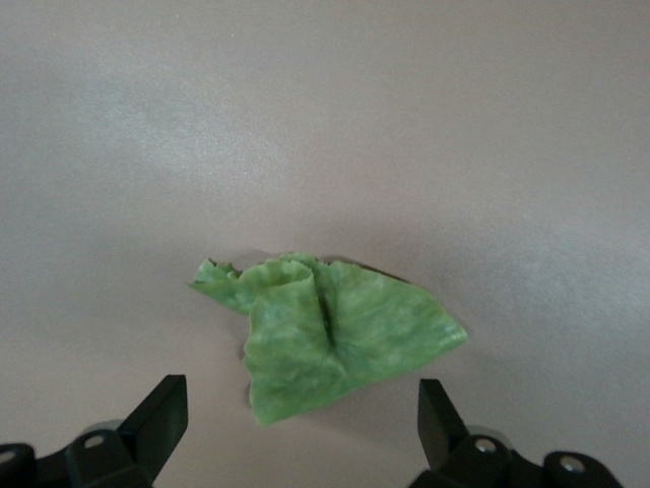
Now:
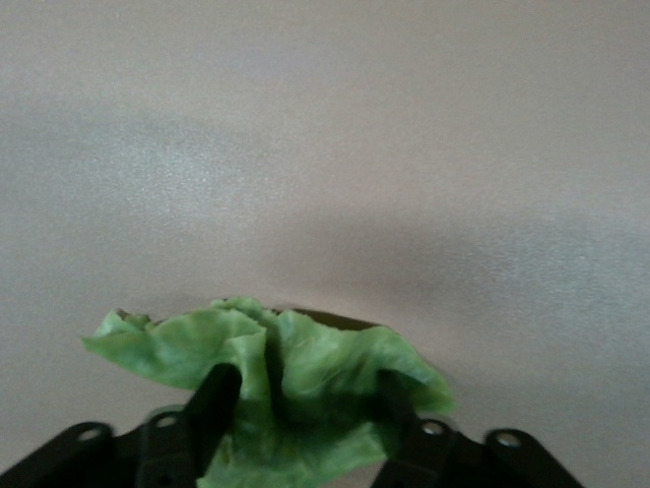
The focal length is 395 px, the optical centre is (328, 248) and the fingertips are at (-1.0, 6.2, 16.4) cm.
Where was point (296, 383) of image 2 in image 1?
[347, 310]
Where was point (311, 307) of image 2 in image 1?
[355, 260]
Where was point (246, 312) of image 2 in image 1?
[303, 262]
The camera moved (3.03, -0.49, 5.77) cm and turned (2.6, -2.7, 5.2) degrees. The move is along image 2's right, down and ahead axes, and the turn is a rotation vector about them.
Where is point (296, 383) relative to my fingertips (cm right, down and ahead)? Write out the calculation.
Same point in image 1: (347, 310)
Lens distortion: small
With the camera's turn undone = (347, 310) rotated by (-2.6, 2.7, -5.2) degrees = (372, 326)
Parallax in x = 372 - 296 = 76 px
Pixels from centre = 372 - 328 = 44 px
Depth = (focal length × move right - pixels from centre × move ahead) / parallax = (395 × 3.03 - 44 × 5.77) / 76 = (1196.85 - 253.88) / 76 = 942.97 / 76 = 12.4 cm
Right of the camera = (x - centre x) × depth / focal length = (296 - 328) × 12.4 / 395 = -1.0 cm
Down from the camera = (y - centre y) × depth / focal length = (383 - 248) × 12.4 / 395 = 4.2 cm
Offset = (right, down, depth) - fingertips = (-1.0, 4.2, 12.4) - (-1.0, 6.2, 16.4) = (0.0, -2.0, -4.0) cm
Would closing now pinch that exact spot? no
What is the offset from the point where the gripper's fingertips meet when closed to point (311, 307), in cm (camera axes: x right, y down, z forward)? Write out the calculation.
Same point in image 1: (355, 260)
Lens distortion: small
With the camera's turn undone = (355, 260) rotated by (-2.6, 2.7, -5.2) degrees = (376, 275)
Parallax in x = 376 - 311 = 65 px
Pixels from centre = 376 - 328 = 48 px
Depth = (focal length × move right - pixels from centre × move ahead) / parallax = (395 × 3.03 - 48 × 5.77) / 65 = (1196.85 - 276.96) / 65 = 919.89 / 65 = 14.2 cm
Right of the camera = (x - centre x) × depth / focal length = (311 - 328) × 14.2 / 395 = -0.6 cm
Down from the camera = (y - centre y) × depth / focal length = (307 - 248) × 14.2 / 395 = 2.1 cm
Offset = (right, down, depth) - fingertips = (-0.6, 2.1, 14.2) - (-1.0, 6.2, 16.4) = (0.4, -4.1, -2.2) cm
Would closing now pinch that exact spot? no
